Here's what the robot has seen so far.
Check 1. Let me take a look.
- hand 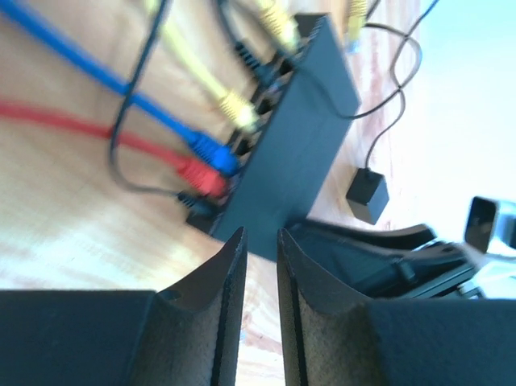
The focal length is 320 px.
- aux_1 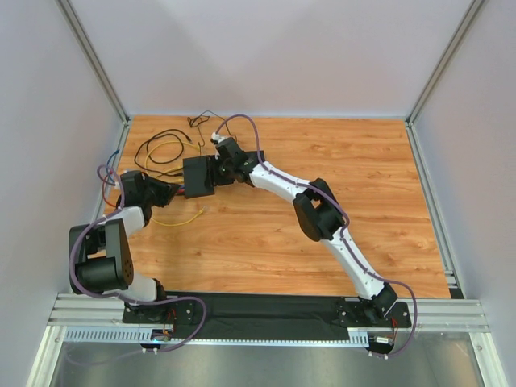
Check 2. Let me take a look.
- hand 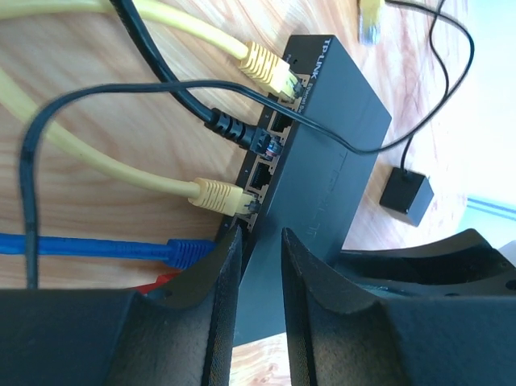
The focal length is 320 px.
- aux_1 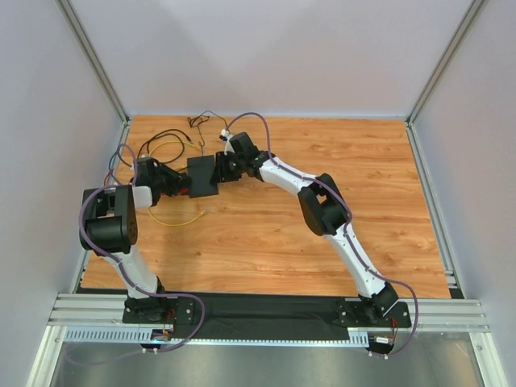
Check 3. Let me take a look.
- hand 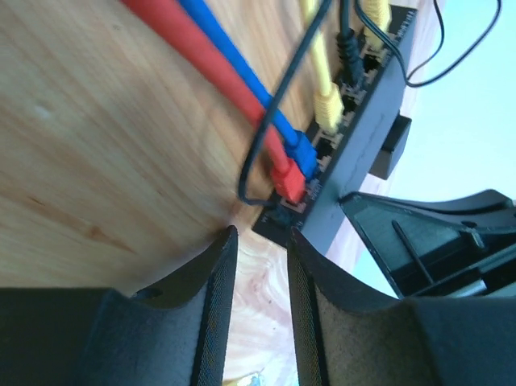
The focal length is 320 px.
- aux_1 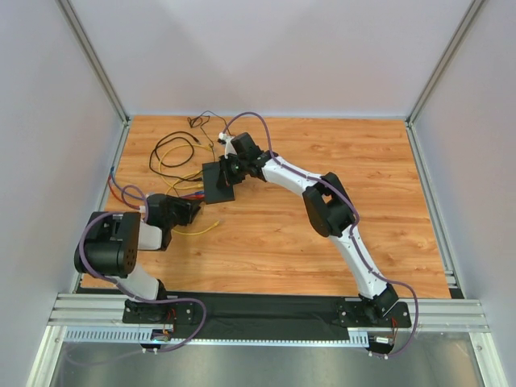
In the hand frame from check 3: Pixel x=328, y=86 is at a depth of 14 centimeters.
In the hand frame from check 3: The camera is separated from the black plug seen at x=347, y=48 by 15 centimeters.
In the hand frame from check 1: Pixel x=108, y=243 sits 15 centimeters from the camera.
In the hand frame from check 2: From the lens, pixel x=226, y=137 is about 13 centimeters away.
